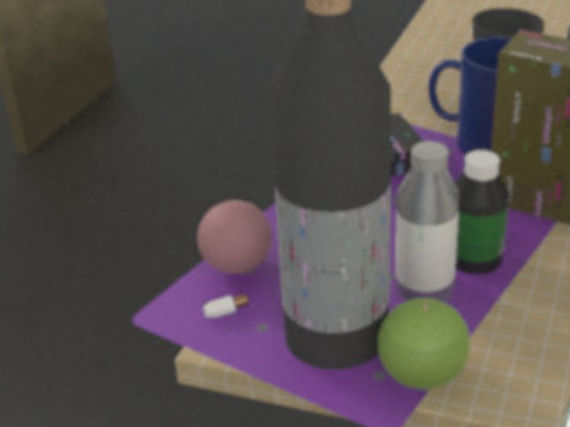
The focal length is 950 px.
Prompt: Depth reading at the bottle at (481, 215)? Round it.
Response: About 83 cm.

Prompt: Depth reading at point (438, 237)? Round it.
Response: About 80 cm.

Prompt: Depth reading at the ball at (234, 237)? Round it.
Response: About 85 cm.

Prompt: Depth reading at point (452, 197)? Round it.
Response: About 79 cm.

